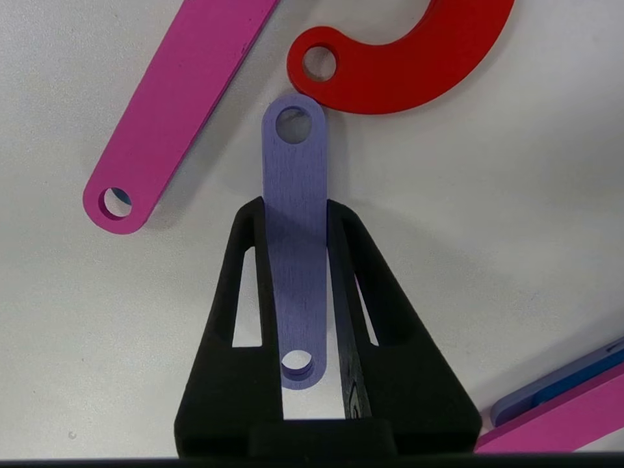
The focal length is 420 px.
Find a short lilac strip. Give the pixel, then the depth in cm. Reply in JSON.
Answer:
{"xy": [295, 162], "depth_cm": 11.6}

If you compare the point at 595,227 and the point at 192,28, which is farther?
the point at 595,227

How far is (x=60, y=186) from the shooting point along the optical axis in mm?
124

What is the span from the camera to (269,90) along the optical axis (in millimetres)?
121

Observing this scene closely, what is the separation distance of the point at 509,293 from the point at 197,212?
10.5 cm

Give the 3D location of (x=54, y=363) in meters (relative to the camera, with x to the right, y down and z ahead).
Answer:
(-0.094, 0.047, 0.143)

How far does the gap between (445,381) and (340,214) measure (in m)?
0.052

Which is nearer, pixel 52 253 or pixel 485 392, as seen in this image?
pixel 52 253

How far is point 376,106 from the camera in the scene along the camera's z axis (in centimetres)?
11.7

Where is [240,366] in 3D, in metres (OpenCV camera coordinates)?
(-0.013, 0.024, 0.075)

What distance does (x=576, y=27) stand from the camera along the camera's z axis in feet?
0.400

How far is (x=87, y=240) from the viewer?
5.12 inches

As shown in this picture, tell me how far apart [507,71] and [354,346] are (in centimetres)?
9.2

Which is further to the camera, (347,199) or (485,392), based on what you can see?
(485,392)

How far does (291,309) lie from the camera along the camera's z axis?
12.7 cm

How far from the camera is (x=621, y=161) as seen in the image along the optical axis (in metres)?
0.135

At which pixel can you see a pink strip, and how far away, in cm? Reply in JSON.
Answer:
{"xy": [180, 111], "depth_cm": 10.9}

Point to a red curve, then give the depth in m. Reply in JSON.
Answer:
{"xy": [407, 61], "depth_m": 0.114}

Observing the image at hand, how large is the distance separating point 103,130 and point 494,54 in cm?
11.5

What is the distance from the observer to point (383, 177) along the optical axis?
0.429ft
